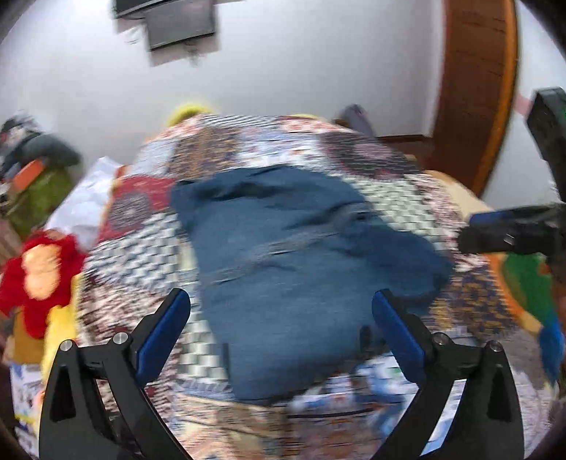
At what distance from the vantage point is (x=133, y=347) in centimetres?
5.9

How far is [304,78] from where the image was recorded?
1.239m

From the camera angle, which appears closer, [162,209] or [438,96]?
[162,209]

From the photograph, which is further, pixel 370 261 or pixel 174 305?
pixel 370 261

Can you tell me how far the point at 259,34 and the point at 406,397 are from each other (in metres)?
1.566

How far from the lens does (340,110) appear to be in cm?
147.5

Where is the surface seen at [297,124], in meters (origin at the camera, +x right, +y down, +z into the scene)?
(0.047, -0.333, 0.654)

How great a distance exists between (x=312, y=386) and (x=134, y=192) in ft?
1.717

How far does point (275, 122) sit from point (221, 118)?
17.0 centimetres

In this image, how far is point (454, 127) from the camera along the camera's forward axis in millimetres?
1405

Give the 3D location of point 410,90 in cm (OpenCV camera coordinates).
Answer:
(112.7, -122.5, 145.7)

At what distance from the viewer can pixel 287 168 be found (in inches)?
10.02

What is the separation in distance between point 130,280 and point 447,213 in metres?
0.555

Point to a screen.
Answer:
(178, 25)

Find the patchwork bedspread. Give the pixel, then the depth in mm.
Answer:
(243, 138), 560 mm

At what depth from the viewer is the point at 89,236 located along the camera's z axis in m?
0.475

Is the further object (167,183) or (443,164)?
(443,164)

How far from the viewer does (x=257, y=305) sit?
18.2 cm

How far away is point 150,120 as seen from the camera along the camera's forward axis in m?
1.109
